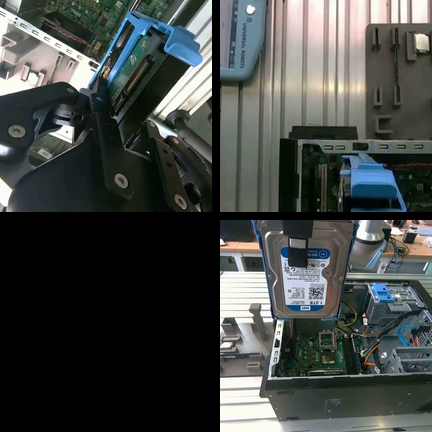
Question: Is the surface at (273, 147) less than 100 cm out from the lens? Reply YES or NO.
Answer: YES

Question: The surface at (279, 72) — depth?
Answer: The surface at (279, 72) appears at a camera distance of 54.6 cm.

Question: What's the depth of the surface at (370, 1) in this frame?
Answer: The distance from the camera to the surface at (370, 1) comes out to 55.6 cm.

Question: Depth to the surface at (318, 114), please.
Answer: The picture puts the surface at (318, 114) at a depth of 53.0 cm.

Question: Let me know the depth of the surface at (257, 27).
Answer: The distance from the camera to the surface at (257, 27) comes out to 51.9 cm.

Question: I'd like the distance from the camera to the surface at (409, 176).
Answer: The distance from the camera to the surface at (409, 176) is 48.0 cm.

